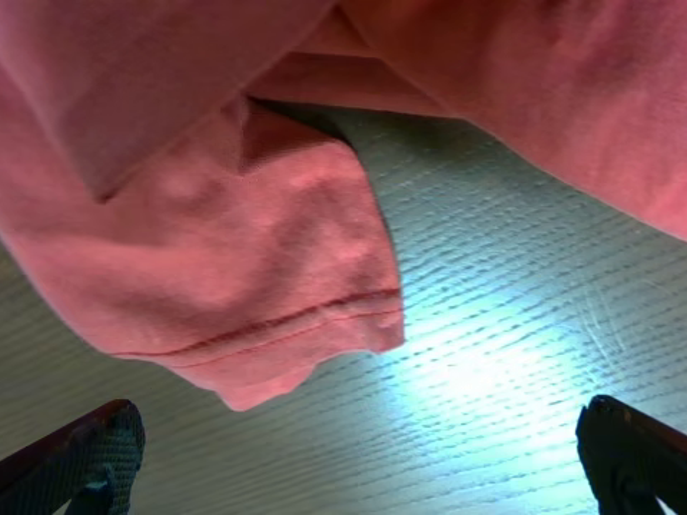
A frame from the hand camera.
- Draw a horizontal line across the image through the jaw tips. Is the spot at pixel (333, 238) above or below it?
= above
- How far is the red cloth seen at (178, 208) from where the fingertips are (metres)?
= 0.076
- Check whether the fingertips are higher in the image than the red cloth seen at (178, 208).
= no
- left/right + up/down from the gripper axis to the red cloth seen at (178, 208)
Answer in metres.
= 0.050 left; 0.028 up
